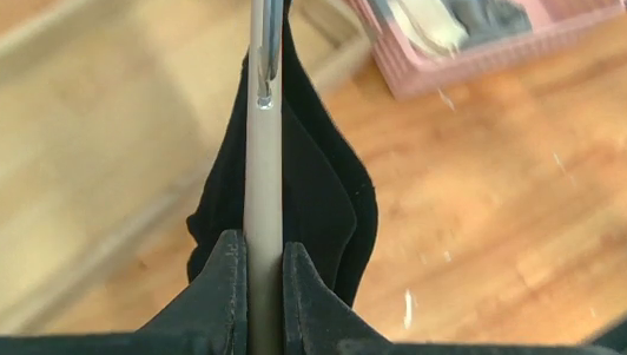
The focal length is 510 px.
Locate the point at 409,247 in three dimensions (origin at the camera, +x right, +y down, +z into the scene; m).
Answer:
(0.097, 0.072, 0.531)

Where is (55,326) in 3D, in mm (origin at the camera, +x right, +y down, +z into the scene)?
(-229, 132, 431)

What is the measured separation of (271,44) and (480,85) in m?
0.522

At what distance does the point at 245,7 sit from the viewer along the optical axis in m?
0.590

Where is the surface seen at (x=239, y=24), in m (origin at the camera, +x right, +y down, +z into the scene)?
(-0.085, -0.176, 0.580)

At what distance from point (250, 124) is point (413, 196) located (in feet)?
1.407

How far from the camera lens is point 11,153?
0.471m

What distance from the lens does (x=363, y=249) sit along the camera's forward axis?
20.2 centimetres

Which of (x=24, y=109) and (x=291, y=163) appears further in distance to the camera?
(x=24, y=109)

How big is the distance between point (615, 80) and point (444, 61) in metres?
0.292

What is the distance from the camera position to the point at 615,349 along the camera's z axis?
541 mm

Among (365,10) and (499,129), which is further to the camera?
(499,129)

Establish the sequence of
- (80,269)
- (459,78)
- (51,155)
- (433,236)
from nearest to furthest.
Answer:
(80,269), (51,155), (433,236), (459,78)

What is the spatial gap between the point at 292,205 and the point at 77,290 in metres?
0.312

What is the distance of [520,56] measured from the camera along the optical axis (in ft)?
2.039

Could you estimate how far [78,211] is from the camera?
0.466 meters

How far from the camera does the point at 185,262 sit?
47.7 centimetres

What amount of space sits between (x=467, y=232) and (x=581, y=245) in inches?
5.24

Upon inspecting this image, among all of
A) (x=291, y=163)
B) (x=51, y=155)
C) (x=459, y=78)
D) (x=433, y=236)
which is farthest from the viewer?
(x=459, y=78)

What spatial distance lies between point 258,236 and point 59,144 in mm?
431

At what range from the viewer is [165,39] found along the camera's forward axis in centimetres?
55.2

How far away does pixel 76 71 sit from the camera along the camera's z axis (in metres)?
0.516

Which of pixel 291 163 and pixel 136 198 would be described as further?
pixel 136 198
